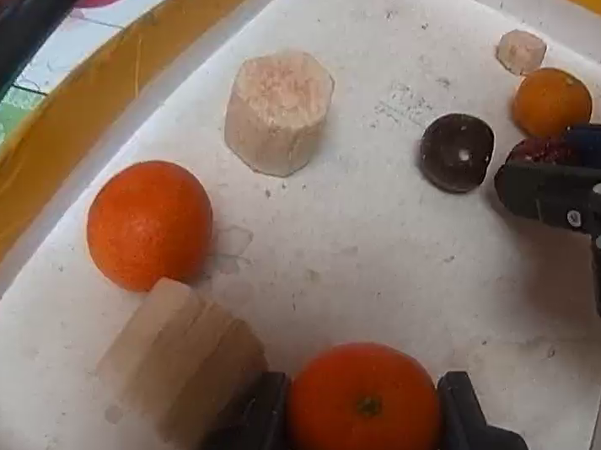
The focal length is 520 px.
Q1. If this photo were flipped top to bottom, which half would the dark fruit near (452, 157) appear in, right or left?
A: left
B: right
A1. B: right

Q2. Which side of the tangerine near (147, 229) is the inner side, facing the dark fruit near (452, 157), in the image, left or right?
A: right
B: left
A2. A: right

